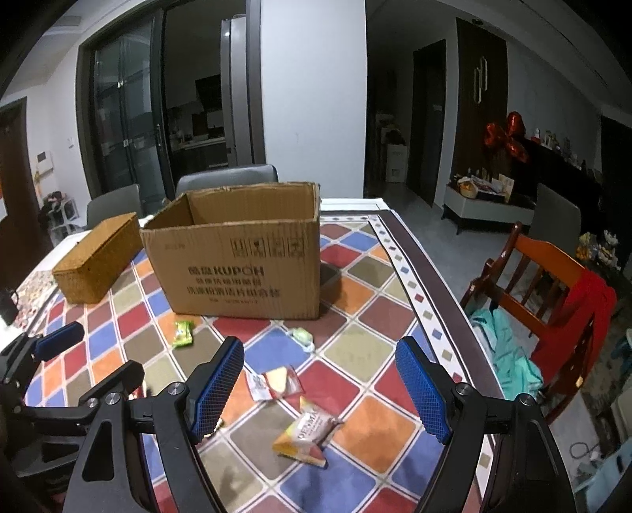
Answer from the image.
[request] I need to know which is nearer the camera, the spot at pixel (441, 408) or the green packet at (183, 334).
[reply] spot at pixel (441, 408)
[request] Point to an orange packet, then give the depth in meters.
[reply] (308, 432), 0.183 metres
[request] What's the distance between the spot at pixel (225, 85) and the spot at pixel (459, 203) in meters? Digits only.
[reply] 2.143
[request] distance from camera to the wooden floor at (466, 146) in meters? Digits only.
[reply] not in this picture
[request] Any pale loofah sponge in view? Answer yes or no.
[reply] no
